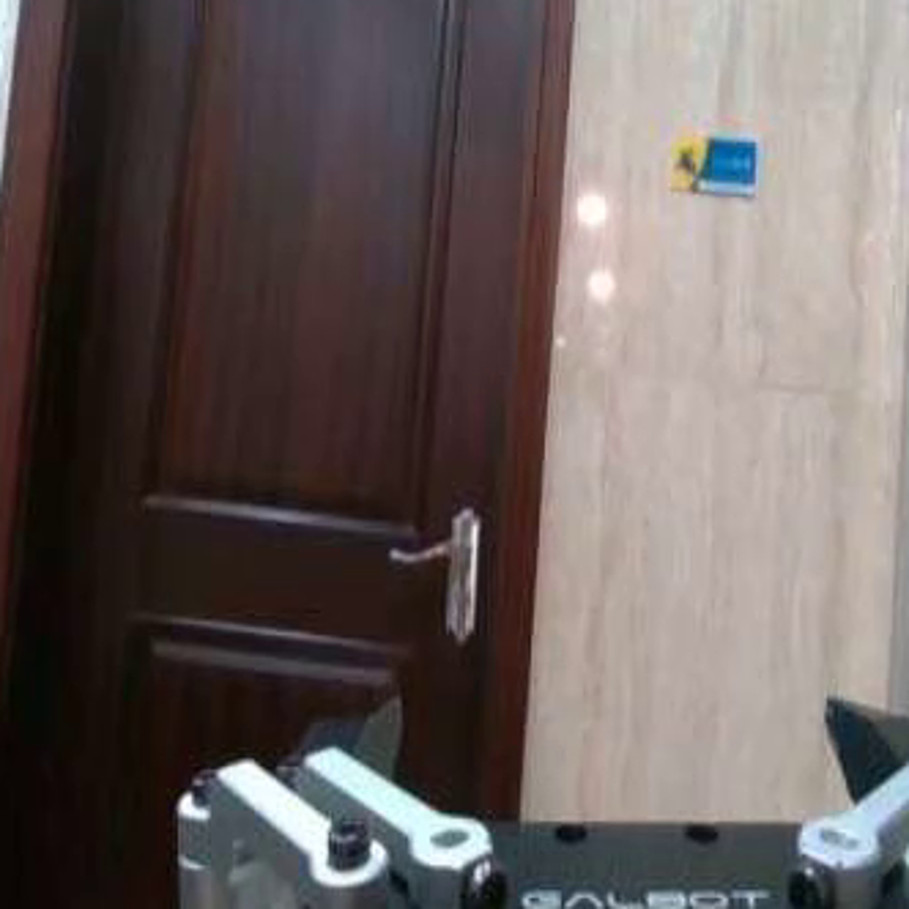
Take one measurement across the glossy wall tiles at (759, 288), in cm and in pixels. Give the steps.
Real size ≈ 46.4 cm
Opposite edges: (563, 276), (905, 298)
Size in the image = √((905 - 563)² + (298 - 276)²) = 343 px
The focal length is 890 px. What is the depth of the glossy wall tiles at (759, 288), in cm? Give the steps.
Depth = focal length · real size / size in the image = 890 · 46.4 / 343 = 120.4 cm
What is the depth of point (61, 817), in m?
1.30
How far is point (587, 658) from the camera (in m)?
1.19
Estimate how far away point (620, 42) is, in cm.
125.1
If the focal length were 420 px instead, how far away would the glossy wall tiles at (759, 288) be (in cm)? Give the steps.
Depth = focal length · real size / size in the image = 420 · 46.4 / 343 = 56.8 cm
